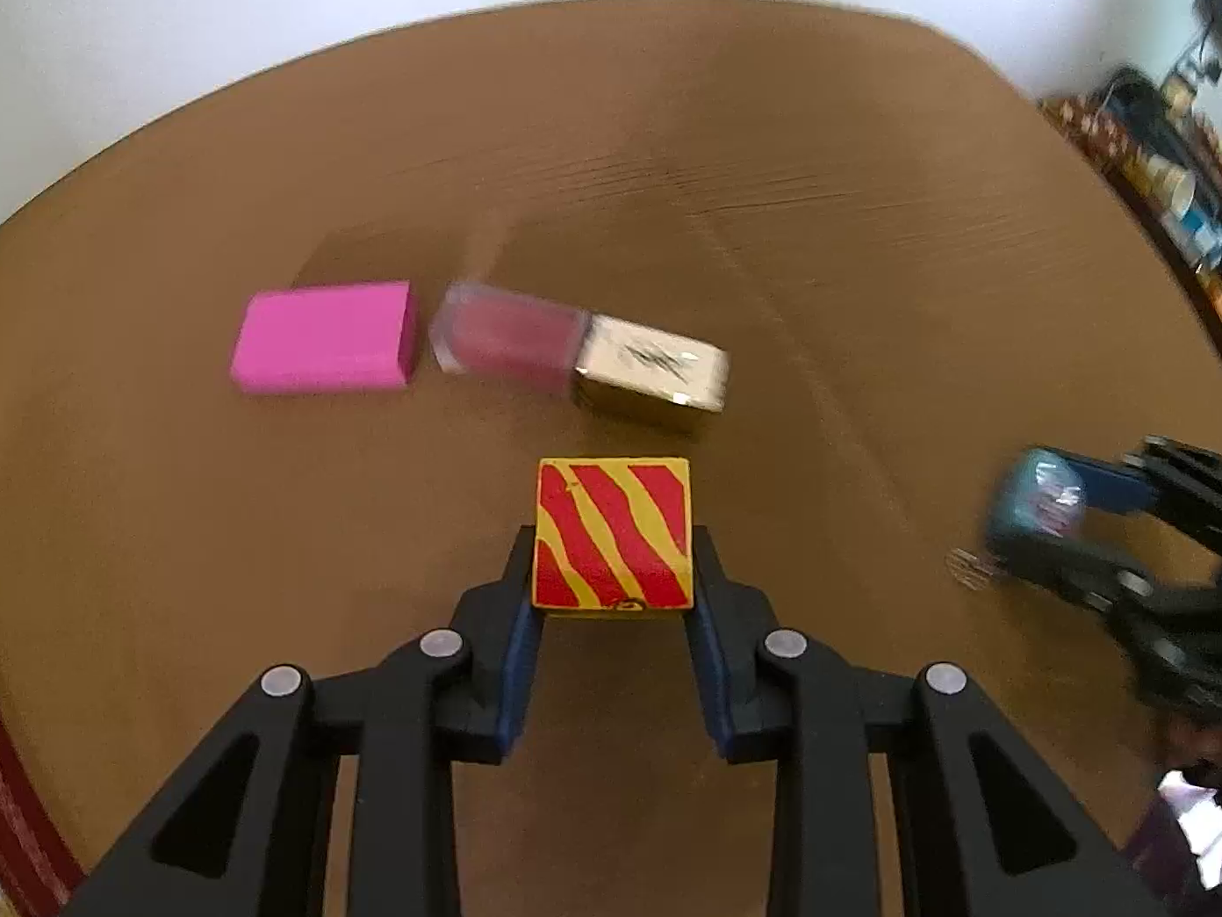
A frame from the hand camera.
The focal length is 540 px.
Input: For the perfume bottle, the stationary target, which direction must the pink box located at (327,335) be moved horizontally in the image?
Output: right
Input: Does the block located at (613,537) measure less than 10 millimetres in width? (Y/N)
Output: N.
Input: Along the camera's depth axis, is the block located at (613,537) closer or farther than the pink box located at (327,335)?
Output: closer
Input: Answer farther or closer: relative to the camera, which way must the perfume bottle move to reach the block located at (613,537)?
Output: closer
Input: Would a person carrying the pink box located at (327,335) over to the block located at (613,537) have to move it toward the right or the left side of the photo?
Output: right
Input: The block located at (613,537) remains still. In the picture, must the perfume bottle travel down or up to get to it?
Output: down
